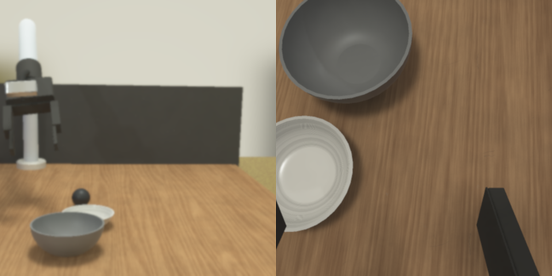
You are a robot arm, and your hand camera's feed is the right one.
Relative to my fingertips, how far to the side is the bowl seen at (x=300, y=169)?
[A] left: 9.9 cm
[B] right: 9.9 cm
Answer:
[A] left: 9.9 cm
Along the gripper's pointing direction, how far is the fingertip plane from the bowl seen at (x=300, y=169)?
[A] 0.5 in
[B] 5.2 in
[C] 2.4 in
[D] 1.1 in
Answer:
[B] 5.2 in
